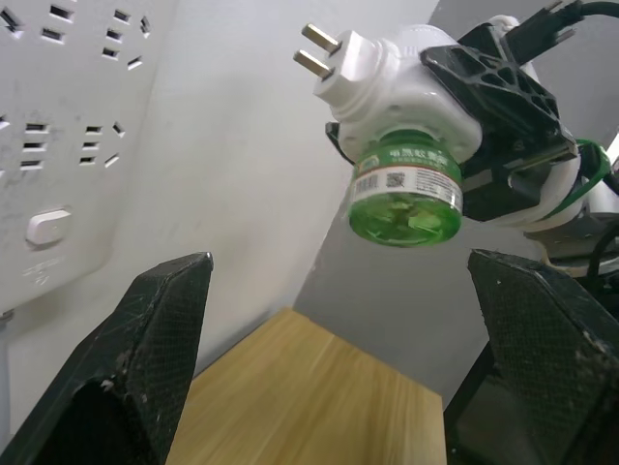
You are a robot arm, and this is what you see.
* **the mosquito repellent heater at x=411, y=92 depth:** 0.135 meters.
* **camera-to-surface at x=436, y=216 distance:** 0.136 meters.
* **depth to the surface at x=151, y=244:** 0.286 meters.
